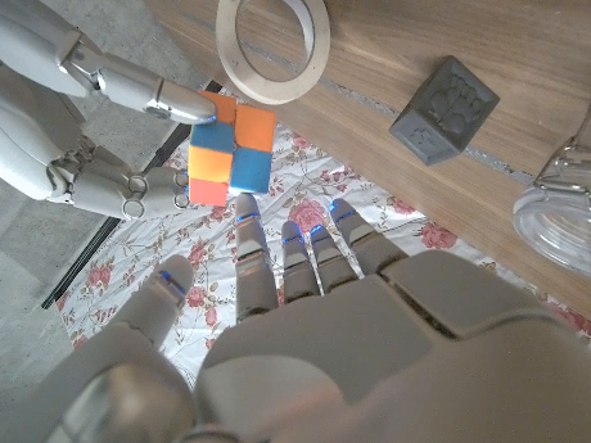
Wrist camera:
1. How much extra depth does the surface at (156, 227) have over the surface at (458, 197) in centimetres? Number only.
40.5
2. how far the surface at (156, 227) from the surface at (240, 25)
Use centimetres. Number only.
57.3
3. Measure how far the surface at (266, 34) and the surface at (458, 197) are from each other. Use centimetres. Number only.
35.3
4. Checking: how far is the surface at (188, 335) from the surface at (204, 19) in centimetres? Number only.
61.7
